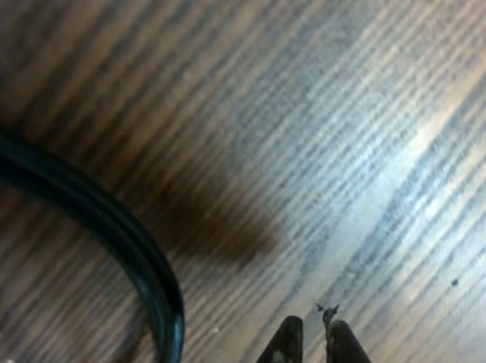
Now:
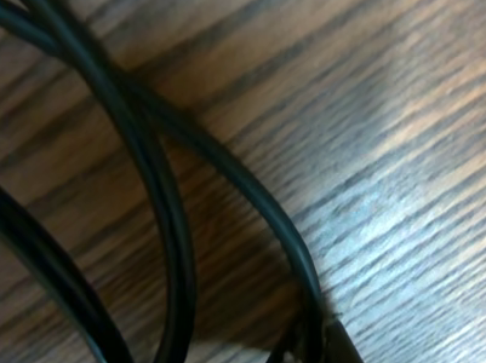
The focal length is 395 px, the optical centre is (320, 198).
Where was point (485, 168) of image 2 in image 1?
[69, 60]
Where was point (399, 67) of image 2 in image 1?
out of view
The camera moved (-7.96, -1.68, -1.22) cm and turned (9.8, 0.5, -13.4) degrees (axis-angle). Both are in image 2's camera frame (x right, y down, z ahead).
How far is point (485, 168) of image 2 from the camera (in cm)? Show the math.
In image 1: (69, 60)
Lens distortion: small
Corrected for the turn = (69, 60) rotated by (-9.8, -0.5, 13.4) degrees = (107, 80)
Disparity in x = 107 − 485 = -378 px
Pixels from centre = 107 − 320 = -213 px
Depth = (focal length × move right − pixels from centre × move ahead) ÷ disparity = (395 × (-7.96) − (-213) × (-1.22)) ÷ (-378) = (-3144.2 − 259.86) ÷ (-378) = -3404.06 ÷ (-378) = 9.0 cm
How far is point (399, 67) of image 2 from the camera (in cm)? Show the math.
In image 1: out of view, so can't triangulate
Depth by eye ≈ 7.7 cm
